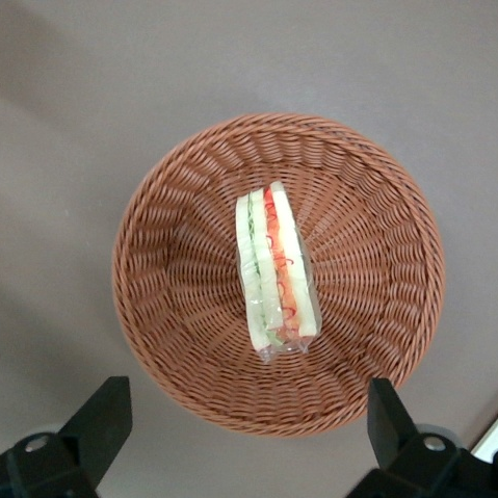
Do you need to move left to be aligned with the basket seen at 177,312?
Yes

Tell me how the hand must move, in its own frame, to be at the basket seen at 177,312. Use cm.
Left: 9.3 cm / down: 4.6 cm / forward: 23.9 cm

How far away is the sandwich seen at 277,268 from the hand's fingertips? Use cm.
15.1 cm

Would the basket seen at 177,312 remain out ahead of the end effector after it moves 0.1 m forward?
Yes

